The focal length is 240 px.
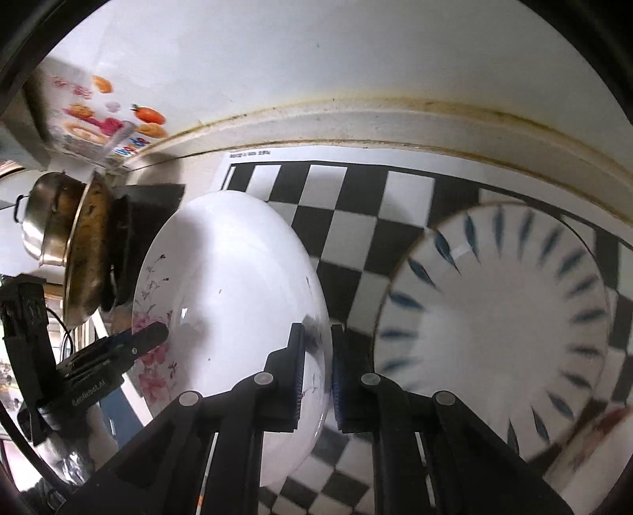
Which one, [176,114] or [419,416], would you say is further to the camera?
[176,114]

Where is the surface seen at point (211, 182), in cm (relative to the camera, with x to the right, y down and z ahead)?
(-13.7, -11.5, 28.8)

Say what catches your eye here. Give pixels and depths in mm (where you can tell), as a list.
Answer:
- worn metal pan [82,252]
- white rose-patterned plate [234,285]: 167 mm
- black-and-white checkered mat [356,222]: 187 mm

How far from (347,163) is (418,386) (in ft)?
0.609

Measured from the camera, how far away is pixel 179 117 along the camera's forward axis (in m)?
0.236

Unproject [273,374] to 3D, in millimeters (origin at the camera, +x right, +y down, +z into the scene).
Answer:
(-15, 38, 82)

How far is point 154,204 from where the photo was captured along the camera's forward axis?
1.224ft

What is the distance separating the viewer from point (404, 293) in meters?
0.161

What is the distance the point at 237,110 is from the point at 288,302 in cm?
20.9

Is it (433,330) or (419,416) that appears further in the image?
(433,330)

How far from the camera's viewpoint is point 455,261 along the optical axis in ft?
0.484

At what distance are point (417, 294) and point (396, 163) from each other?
105mm

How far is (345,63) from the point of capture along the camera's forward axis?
11.8 centimetres

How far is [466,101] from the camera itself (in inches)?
4.32

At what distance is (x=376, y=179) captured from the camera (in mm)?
184

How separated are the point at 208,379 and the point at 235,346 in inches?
1.86

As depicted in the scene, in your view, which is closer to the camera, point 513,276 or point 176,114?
point 513,276

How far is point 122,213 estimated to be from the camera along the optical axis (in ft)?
1.018
